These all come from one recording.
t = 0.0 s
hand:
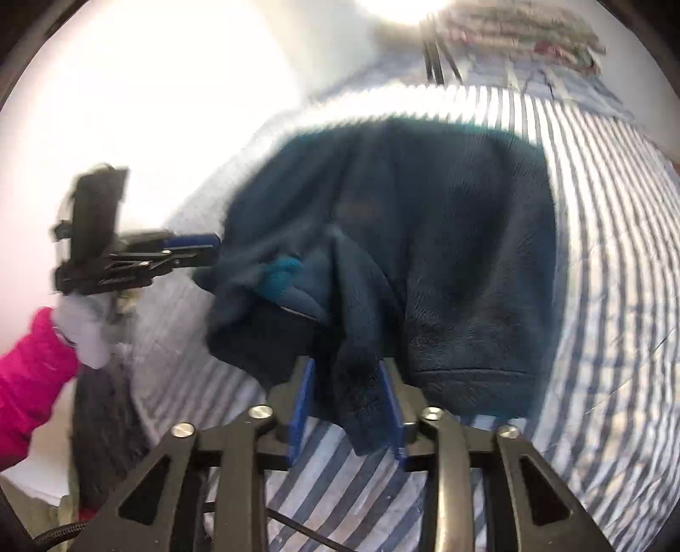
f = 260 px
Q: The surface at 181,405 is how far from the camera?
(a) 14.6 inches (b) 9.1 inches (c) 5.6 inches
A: b
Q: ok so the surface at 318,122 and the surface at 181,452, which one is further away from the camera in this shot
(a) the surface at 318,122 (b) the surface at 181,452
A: a
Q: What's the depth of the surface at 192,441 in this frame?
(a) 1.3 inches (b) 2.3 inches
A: b
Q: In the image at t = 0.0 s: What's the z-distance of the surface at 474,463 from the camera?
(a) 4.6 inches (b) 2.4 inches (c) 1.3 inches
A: b
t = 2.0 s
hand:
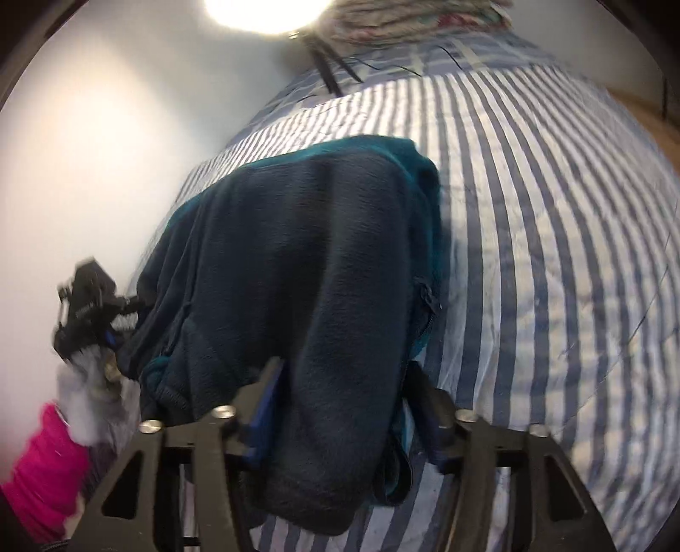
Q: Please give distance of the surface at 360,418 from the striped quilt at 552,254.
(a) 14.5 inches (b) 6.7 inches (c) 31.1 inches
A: b
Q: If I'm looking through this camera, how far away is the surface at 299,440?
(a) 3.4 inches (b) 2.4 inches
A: a
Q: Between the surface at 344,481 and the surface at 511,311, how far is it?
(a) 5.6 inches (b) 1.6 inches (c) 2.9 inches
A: a
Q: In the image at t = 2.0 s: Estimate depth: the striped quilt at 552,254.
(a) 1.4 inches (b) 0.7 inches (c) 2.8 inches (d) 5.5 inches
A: d
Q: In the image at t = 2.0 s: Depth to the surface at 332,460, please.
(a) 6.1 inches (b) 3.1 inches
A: b
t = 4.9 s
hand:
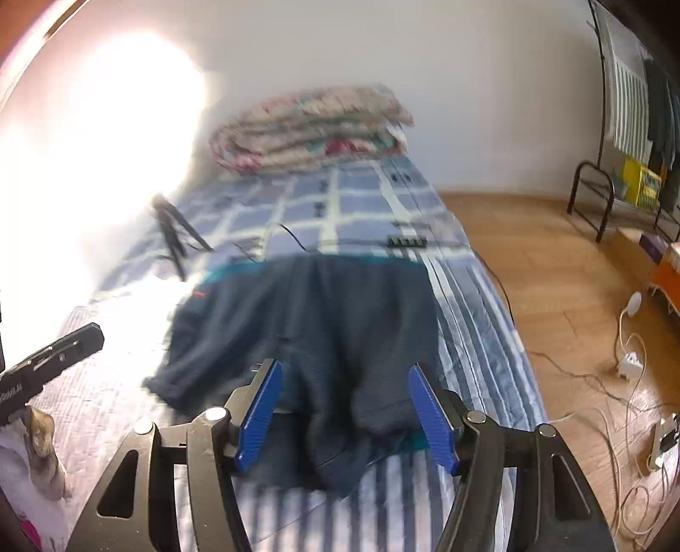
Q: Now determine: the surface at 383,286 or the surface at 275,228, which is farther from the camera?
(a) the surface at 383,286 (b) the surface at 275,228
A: b
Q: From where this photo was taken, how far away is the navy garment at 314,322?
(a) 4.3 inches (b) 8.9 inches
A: b
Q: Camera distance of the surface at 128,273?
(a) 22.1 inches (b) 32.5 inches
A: a
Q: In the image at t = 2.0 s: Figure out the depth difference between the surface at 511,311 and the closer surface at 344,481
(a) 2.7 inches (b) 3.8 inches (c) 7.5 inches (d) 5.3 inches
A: a
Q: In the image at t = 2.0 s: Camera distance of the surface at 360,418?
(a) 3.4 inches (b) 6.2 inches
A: a
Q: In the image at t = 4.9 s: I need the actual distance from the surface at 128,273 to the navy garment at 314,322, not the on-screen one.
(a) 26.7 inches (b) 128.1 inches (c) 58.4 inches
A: a
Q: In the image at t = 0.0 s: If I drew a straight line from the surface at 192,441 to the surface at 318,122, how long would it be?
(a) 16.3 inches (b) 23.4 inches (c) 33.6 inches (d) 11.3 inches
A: b
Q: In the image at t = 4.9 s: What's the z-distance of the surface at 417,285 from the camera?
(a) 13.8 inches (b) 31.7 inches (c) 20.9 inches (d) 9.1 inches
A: d
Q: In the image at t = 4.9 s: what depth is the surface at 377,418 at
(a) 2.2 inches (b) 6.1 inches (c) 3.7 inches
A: b
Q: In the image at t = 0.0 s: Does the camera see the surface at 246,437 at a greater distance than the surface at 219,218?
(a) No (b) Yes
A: a
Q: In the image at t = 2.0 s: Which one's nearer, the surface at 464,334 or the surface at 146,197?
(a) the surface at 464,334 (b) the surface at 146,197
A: a
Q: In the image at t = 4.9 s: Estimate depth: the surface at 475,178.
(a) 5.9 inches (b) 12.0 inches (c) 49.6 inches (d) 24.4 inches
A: c
